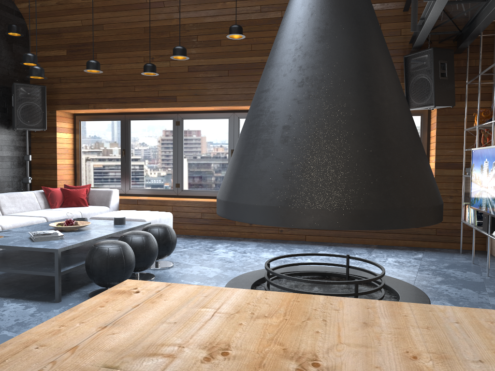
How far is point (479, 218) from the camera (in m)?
4.894
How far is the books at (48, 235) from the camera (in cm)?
386.3
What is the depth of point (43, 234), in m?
3.810
